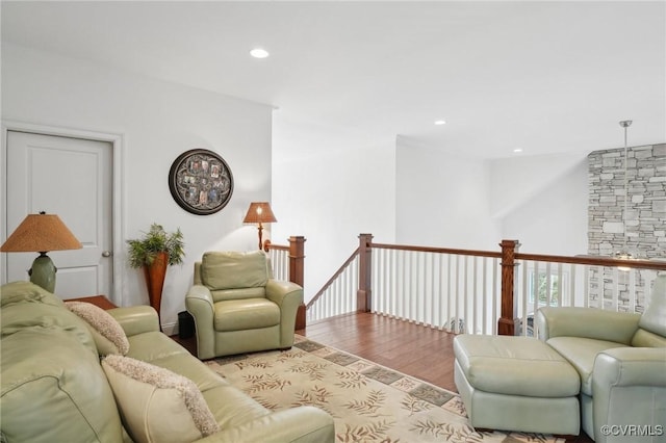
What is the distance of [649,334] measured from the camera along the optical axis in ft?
7.47

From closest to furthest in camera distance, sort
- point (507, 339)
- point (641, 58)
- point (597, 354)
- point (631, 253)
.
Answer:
point (597, 354), point (507, 339), point (641, 58), point (631, 253)

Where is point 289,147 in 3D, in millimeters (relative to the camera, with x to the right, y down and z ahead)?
(-768, -1323, 6500)

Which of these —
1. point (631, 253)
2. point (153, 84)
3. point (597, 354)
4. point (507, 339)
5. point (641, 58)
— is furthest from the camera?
point (631, 253)

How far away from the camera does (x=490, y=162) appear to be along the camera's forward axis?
7.82 meters

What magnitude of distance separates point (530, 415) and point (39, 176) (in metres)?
3.90

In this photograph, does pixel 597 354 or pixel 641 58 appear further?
pixel 641 58

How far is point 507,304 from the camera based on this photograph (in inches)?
140

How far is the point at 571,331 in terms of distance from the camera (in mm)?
2504

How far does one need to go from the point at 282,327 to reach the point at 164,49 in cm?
252

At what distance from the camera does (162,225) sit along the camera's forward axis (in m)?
3.60

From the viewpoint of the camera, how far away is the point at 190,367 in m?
1.92

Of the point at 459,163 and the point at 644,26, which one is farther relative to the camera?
the point at 459,163

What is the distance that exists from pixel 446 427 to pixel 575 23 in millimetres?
2746

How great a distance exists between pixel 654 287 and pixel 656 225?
189 inches

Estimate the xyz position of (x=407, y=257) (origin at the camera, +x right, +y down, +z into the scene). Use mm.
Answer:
(919, 444, 4516)

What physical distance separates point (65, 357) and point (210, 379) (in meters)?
0.94

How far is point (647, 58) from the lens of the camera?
2951mm

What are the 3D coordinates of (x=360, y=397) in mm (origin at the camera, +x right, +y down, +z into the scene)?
(191, 1219, 2525)

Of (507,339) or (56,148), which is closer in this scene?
(507,339)

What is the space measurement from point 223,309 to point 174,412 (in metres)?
2.21

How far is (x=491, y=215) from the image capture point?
7.91 metres

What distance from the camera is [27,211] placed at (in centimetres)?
291
